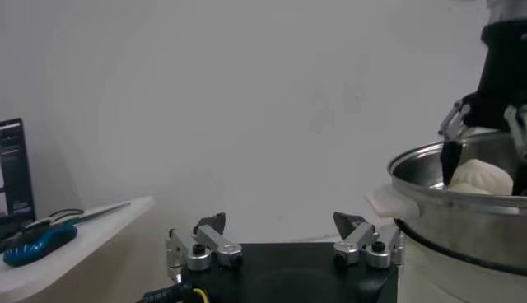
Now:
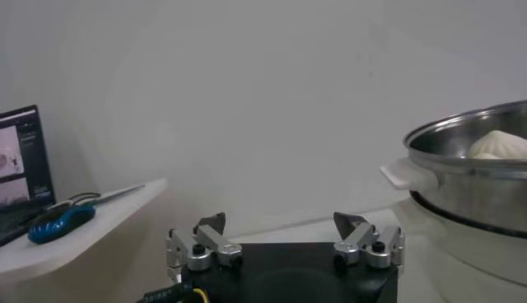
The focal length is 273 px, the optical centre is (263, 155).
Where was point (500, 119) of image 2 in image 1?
[478, 148]
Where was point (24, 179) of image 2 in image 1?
[3, 193]
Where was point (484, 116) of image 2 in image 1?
[464, 144]
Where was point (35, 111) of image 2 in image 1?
[20, 124]
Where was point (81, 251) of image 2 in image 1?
[60, 275]
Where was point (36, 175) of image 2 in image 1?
[17, 190]
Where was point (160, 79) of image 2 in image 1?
[150, 95]
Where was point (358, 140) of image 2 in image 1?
[345, 161]
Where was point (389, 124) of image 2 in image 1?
[375, 147]
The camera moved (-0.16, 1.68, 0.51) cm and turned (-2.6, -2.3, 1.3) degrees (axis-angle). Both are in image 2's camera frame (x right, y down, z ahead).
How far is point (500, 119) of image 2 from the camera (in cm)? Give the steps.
Match in image 1: (478, 148)
Lens distortion: small
Without the rotation = (478, 148) rotated by (2.6, 2.3, -1.3) degrees = (497, 130)
Disparity in y = 130 − 119 = 11 px
Pixels from centre = 130 − 155 = -25 px
Depth = (focal length × move down − pixels from centre × move ahead) ÷ disparity = (273 × 1.68 − (-25) × 0.51) ÷ 11 = (458.64 − (-12.75)) ÷ 11 = 471.39 ÷ 11 = 42.9 cm
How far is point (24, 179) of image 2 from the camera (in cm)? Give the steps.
Match in image 1: (3, 193)
Lens distortion: small
Without the rotation = (3, 193) rotated by (2.6, 2.3, -1.3) degrees = (25, 185)
Disparity in y = 185 − 179 = 6 px, too small to triangulate
Depth by eye ≈ 68.0 cm
